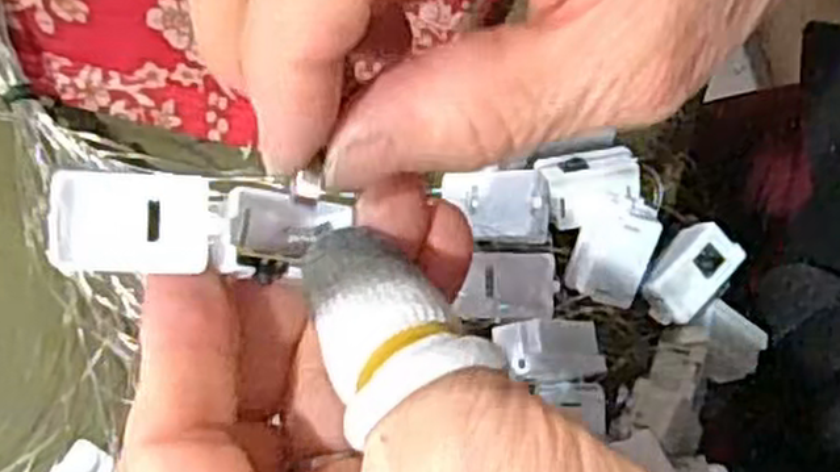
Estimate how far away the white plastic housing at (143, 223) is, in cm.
18.1
